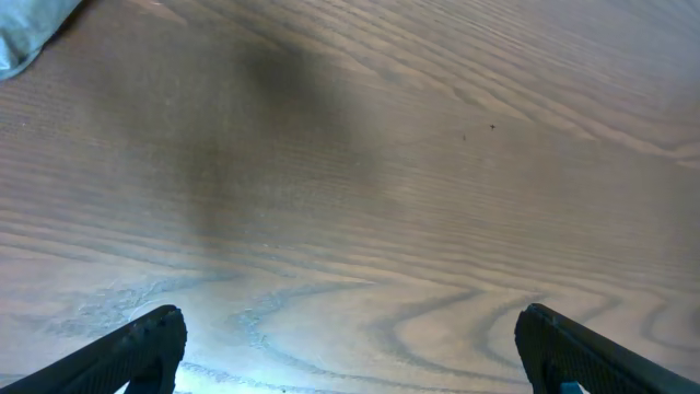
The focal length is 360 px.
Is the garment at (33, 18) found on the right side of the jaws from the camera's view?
No.
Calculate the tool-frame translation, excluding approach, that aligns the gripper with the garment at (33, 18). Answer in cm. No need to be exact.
Left: 18 cm and up: 8 cm.
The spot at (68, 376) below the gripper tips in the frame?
Yes.
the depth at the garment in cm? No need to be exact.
20 cm.
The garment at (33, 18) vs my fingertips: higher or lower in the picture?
Higher.
